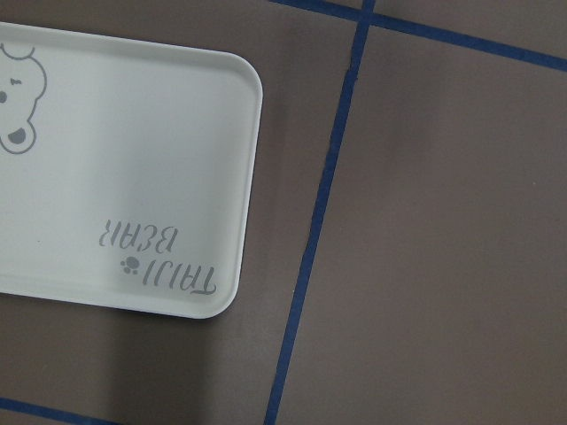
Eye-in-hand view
Seen from the camera, the surface at (244, 93) lies at a depth of 34.3 cm.
Relative to the camera, the surface at (466, 212) sits at a depth of 35.6 cm.
In this image, the depth of the surface at (297, 115) is roughly 34.7 cm.
The depth of the surface at (532, 301) is 36.2 cm.
In this image, the depth of the surface at (102, 152) is roughly 34.7 cm.
The camera is separated from the surface at (189, 83) by 34.3 cm.
The distance from the surface at (532, 301) to the surface at (340, 201) is 19.3 cm.
